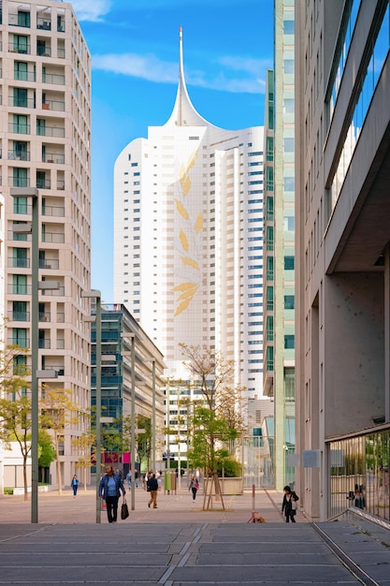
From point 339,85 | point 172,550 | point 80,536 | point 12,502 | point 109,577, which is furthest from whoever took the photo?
point 12,502

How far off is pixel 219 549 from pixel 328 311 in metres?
25.8

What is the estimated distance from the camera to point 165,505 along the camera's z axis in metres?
60.3

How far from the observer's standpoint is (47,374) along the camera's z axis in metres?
29.4

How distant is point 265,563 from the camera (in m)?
15.6

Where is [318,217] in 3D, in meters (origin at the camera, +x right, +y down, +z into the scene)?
(5.45, -3.33, 47.66)

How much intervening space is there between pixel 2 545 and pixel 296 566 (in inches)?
251

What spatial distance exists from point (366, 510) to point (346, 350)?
683 inches

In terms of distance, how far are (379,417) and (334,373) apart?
2.61 m

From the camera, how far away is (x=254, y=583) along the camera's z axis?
13109 millimetres

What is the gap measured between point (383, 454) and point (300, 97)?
40283 millimetres

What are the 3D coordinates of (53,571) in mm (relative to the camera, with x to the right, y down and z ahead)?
(-1917, 3777, 14641)

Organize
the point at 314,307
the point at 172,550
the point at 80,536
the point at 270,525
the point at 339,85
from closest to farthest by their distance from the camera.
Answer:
the point at 172,550, the point at 80,536, the point at 270,525, the point at 339,85, the point at 314,307

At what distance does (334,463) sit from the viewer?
133 feet

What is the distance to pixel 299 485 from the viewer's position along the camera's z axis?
59969 millimetres

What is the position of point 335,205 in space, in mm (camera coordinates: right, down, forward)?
(4910, -3061, 37750)

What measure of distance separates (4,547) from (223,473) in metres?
55.0

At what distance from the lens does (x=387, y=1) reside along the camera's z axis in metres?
23.0

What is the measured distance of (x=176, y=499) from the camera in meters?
70.9

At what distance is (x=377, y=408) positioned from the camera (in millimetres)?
42125

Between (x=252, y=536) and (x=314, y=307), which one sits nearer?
(x=252, y=536)

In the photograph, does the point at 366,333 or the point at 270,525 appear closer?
the point at 270,525

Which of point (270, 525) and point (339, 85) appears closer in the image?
point (270, 525)
